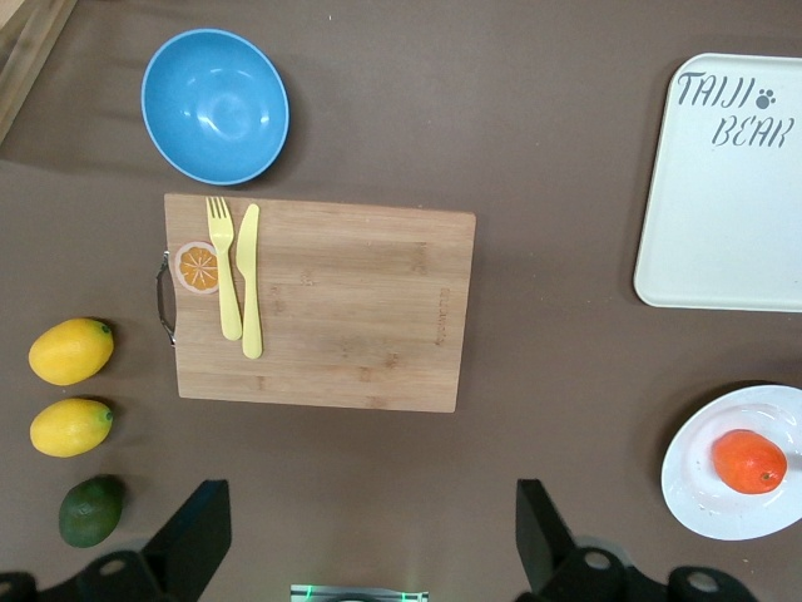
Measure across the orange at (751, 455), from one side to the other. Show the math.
True size ≈ 7.3 cm
Opposite edges: (730, 487), (764, 437)
Size in pixels = sqrt((764 - 730)^2 + (487 - 437)^2) = 60 px
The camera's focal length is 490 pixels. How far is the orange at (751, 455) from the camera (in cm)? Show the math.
Depth = focal length * true size / size in pixels = 490 * 7.3 / 60 = 59.6 cm
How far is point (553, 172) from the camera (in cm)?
51.8
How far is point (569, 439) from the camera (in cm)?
61.2
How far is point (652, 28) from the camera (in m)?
0.48
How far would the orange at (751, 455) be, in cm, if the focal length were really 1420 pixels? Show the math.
Depth = focal length * true size / size in pixels = 1420 * 7.3 / 60 = 172.8 cm
